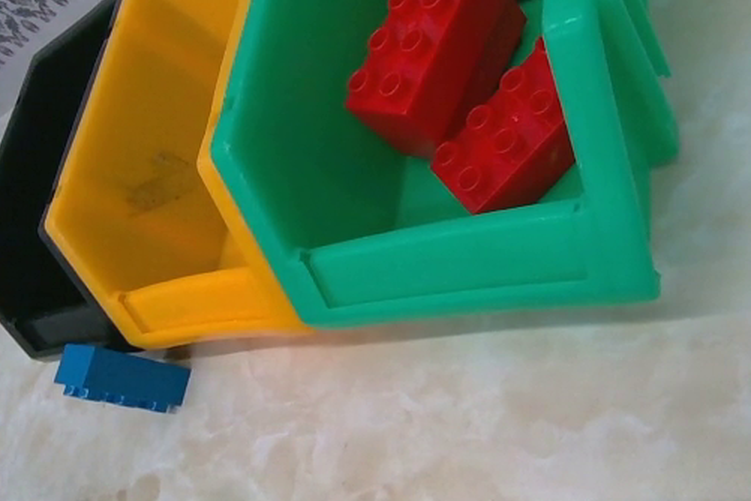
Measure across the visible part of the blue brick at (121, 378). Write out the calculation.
True span ≈ 2.5 cm
Opposite edges: (116, 404), (127, 354)
Span in the image = sqrt((127 - 116)^2 + (404 - 354)^2) = 51 px
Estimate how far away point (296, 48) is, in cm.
19.8
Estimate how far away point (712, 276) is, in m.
0.162
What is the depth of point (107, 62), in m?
0.269
